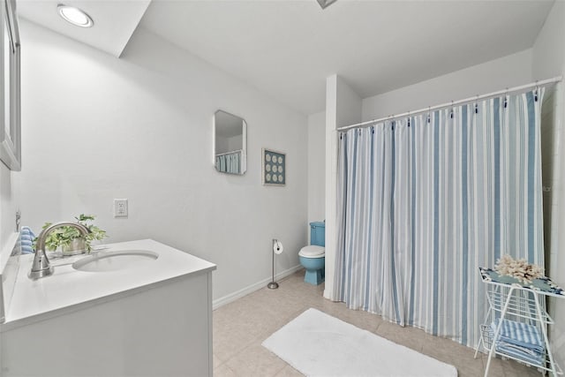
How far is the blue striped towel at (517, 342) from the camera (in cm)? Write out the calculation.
Endpoints: (489, 331), (544, 344)
Physical span ≈ 32.9 cm
Span in the image = sqrt((544 - 489)^2 + (344 - 331)^2) = 57 px
Focal length ≈ 220 px
Distance from the camera = focal length * physical span / span in the image = 220 * 32.9 / 57 = 127.0 cm
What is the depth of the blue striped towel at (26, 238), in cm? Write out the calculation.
Endpoints: (27, 226), (26, 254)
Physical span ≈ 13.8 cm
Span in the image = sqrt((27 - 26)^2 + (254 - 226)^2) = 28 px
Distance from the camera = focal length * physical span / span in the image = 220 * 13.8 / 28 = 108.4 cm
